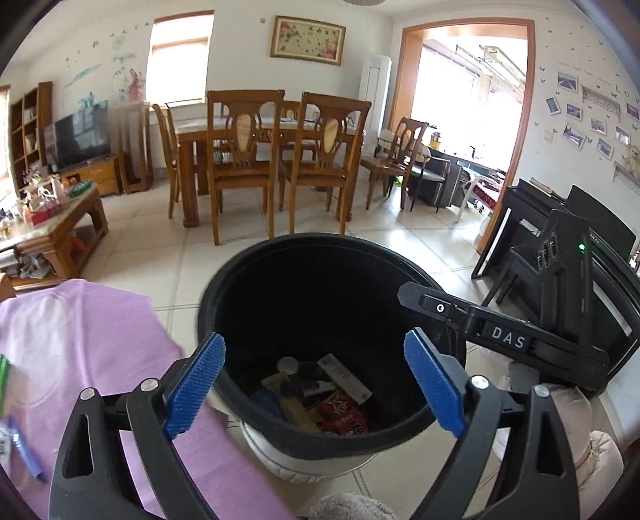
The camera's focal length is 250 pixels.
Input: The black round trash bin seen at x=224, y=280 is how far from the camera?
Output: 253 mm, roughly.
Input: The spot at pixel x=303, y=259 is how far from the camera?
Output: 348 mm, roughly.
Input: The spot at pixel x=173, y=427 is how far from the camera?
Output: 56 mm, roughly.
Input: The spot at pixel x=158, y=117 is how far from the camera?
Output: 1333 mm, roughly.
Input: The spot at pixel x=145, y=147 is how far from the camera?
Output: 2226 mm, roughly.
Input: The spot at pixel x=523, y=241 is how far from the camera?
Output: 1320 mm, roughly.
